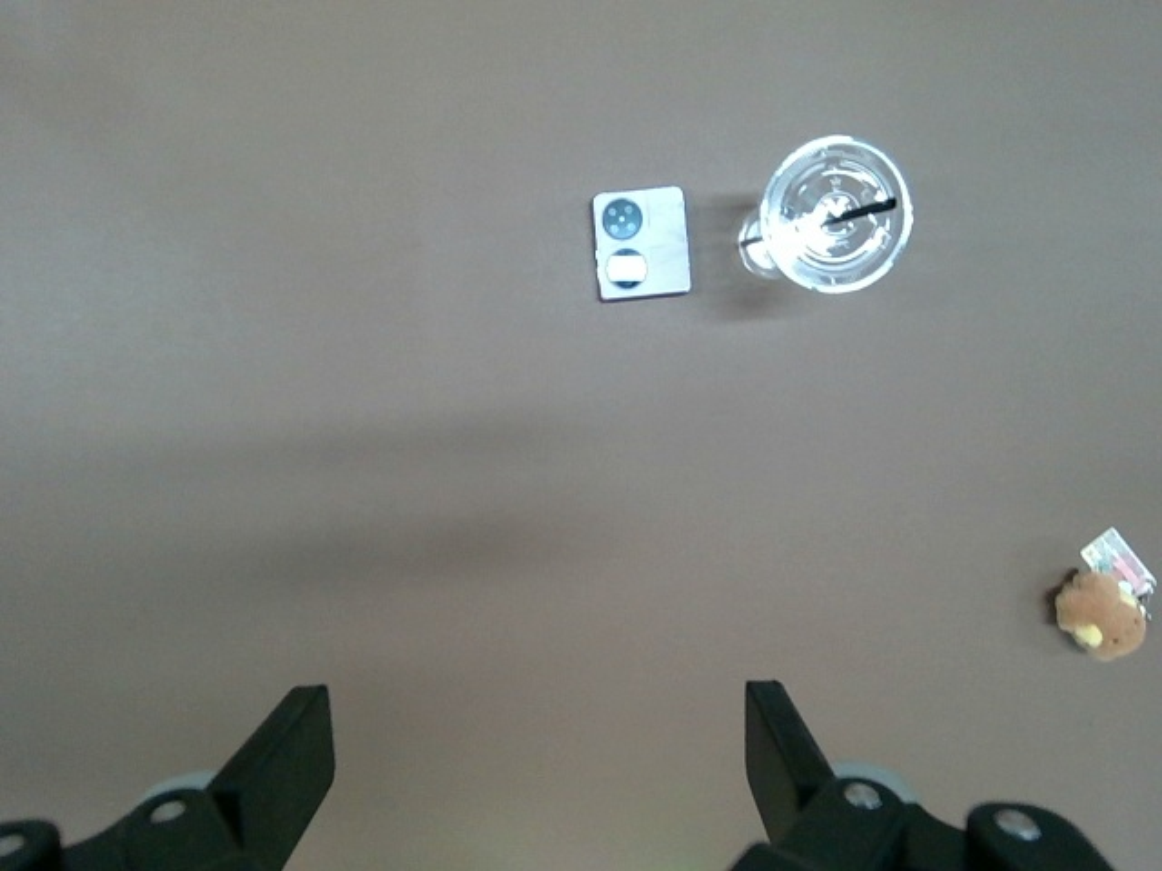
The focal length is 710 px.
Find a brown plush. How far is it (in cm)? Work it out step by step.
Position in the image: (1102, 616)
Opposite edges: (1078, 641), (1124, 591)
Apparent size = √((1124 − 1078)² + (641 − 591)²) = 68 px
True size ≈ 5.6 cm
Depth = focal length × true size ÷ apparent size = 710 × 5.6 ÷ 68 = 58.5 cm
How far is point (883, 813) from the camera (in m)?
0.100
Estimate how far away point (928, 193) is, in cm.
57.0
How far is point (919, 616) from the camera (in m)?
0.622
